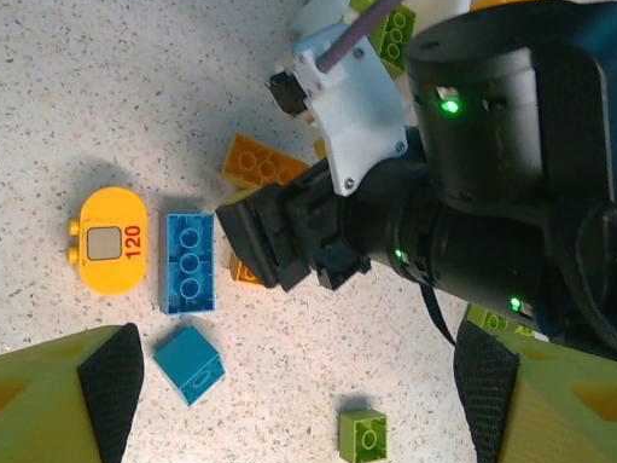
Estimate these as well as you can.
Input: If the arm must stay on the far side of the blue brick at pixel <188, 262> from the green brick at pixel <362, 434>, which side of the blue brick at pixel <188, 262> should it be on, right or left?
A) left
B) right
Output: A
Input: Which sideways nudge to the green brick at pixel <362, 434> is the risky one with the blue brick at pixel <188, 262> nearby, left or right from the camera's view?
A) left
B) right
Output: A
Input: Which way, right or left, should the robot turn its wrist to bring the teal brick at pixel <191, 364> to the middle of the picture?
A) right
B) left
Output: B
